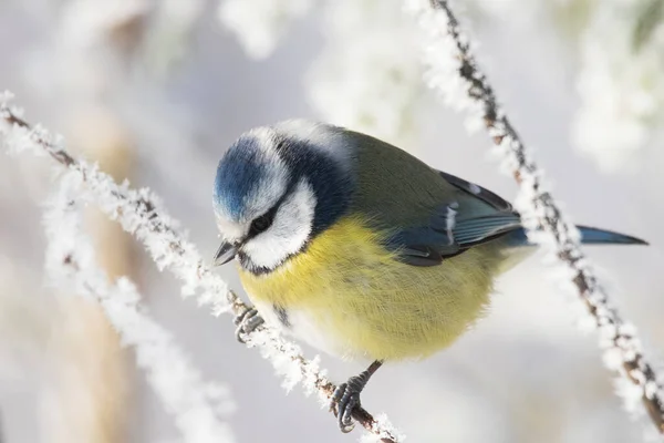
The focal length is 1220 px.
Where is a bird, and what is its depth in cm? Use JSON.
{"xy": [362, 246], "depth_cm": 30.1}
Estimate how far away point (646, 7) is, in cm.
27.6
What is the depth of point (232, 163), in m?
0.285
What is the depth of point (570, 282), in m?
0.207
